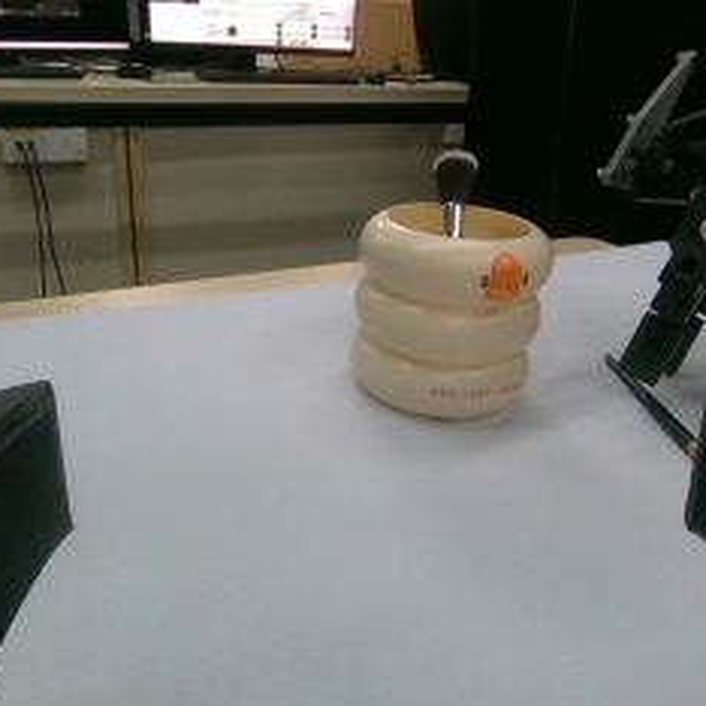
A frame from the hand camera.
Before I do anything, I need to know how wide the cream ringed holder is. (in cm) 9.4
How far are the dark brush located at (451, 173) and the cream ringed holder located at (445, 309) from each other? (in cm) 9.4
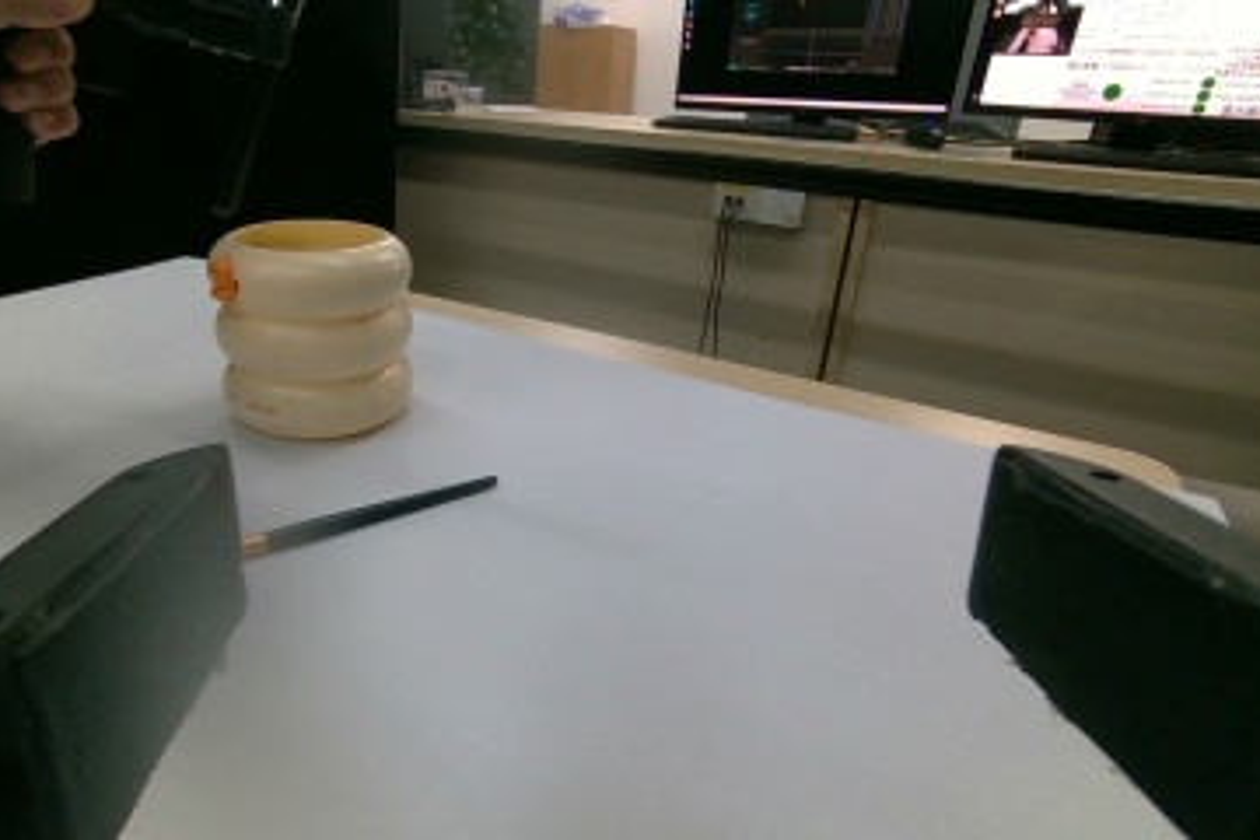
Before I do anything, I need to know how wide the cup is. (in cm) 9.5
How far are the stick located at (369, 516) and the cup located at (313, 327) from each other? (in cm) 10.1
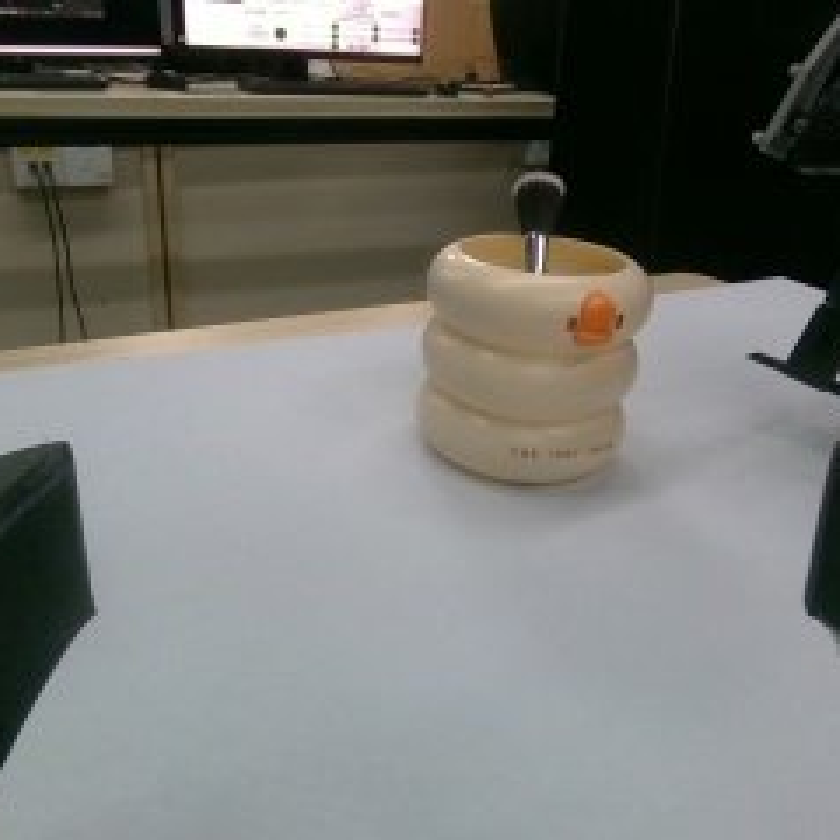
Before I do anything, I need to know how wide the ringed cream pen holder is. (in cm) 9.4
